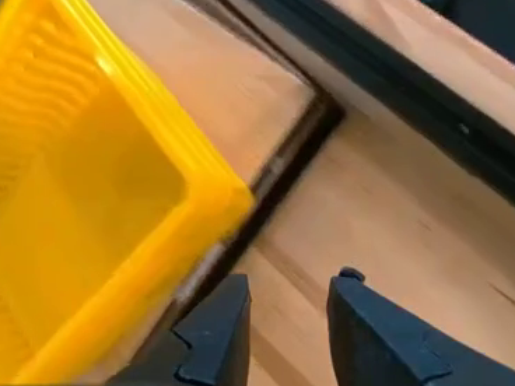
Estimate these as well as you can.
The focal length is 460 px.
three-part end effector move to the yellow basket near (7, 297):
left 5 inches, down 3 inches and forward 4 inches
